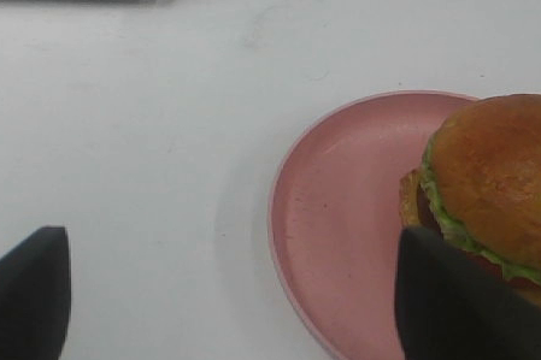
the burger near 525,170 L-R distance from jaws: Right 138 mm
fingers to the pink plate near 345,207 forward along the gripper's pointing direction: 242 mm
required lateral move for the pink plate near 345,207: Right
